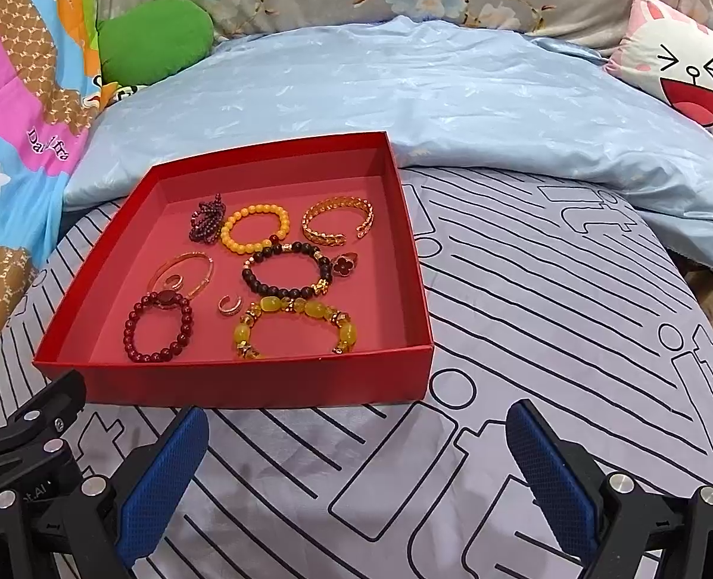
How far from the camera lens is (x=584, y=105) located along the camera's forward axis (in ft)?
1.460

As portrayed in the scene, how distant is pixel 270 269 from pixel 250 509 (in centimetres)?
16.8

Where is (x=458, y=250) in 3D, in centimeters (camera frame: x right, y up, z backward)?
(7.6, 2.9, -26.6)

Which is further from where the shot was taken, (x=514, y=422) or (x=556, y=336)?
(x=556, y=336)

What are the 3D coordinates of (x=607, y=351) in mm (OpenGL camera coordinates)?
(160, -38, -194)

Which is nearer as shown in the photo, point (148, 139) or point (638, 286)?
point (638, 286)

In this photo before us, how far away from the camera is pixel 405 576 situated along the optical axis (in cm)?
12.6

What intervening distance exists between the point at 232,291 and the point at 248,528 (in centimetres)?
16.2

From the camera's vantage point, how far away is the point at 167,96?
57.2 cm

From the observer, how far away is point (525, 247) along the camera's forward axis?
0.263 m

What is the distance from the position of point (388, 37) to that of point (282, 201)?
2.251 ft

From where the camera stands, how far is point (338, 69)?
0.539 meters

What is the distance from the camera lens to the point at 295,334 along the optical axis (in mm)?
224

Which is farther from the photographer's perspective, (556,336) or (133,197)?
(133,197)

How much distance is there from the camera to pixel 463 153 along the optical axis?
1.079 ft

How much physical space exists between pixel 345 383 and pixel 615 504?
0.430 feet

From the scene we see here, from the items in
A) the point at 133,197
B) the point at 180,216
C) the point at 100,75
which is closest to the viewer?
the point at 133,197

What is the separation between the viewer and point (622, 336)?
0.200m

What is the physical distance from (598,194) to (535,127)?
106mm

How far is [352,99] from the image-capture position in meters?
0.425

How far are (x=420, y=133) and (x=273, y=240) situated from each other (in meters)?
0.181

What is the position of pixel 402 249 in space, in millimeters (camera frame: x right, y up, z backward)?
(31, 27, -244)

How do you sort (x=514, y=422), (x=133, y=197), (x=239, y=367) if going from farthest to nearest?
(x=133, y=197) > (x=239, y=367) > (x=514, y=422)
